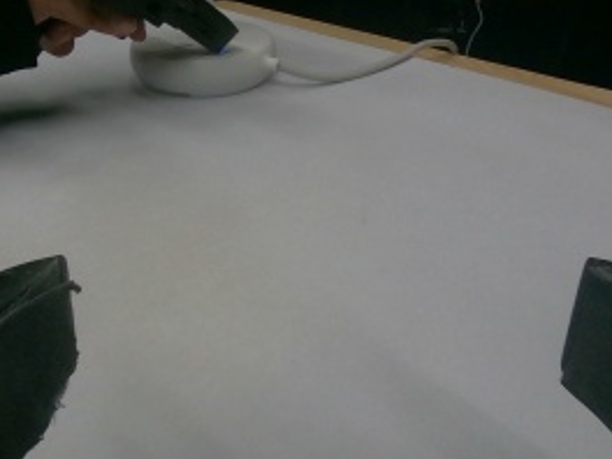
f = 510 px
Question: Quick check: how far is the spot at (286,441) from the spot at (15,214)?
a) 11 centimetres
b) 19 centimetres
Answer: b

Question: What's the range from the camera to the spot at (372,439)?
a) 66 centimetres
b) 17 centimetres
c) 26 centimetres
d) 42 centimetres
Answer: b

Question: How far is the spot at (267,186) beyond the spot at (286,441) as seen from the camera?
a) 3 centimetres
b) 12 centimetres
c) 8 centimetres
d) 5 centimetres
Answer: b

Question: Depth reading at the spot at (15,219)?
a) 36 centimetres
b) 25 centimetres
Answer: b

